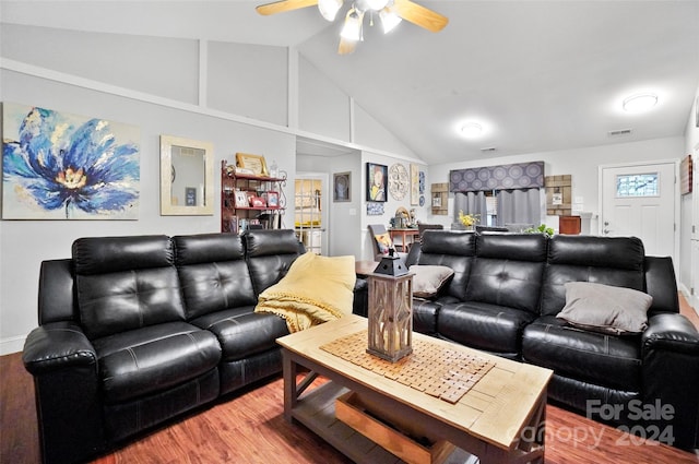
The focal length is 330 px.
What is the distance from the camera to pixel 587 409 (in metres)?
1.84

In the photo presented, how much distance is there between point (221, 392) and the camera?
2.01 m

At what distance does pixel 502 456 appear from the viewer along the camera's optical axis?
1.00 meters

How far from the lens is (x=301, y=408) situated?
179cm

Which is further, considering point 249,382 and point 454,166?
point 454,166

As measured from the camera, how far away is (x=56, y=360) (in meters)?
1.40

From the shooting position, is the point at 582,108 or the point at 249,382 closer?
the point at 249,382

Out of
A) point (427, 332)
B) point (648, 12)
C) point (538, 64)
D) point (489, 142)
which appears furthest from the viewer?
point (489, 142)

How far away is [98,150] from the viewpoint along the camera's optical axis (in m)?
3.17

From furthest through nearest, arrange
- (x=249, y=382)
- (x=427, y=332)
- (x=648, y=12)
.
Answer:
(x=648, y=12) > (x=427, y=332) > (x=249, y=382)

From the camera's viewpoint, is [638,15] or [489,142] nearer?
[638,15]

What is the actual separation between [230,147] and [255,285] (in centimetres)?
225

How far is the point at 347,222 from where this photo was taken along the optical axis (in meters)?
6.43

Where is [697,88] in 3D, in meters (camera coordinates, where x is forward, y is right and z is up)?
(3.86, 4.04, 1.66)

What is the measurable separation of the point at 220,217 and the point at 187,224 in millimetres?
401

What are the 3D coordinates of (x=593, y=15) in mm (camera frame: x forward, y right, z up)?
(3361, 2468, 2187)

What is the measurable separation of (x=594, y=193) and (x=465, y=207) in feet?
7.24

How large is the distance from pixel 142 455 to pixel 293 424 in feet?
2.37

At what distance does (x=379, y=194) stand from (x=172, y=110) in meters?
3.80

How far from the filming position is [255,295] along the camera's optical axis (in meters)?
2.69

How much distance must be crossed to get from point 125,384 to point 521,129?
609cm

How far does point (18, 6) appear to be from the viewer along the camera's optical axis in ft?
8.57

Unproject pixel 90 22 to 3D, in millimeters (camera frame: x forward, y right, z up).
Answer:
(3029, -2364, 1911)
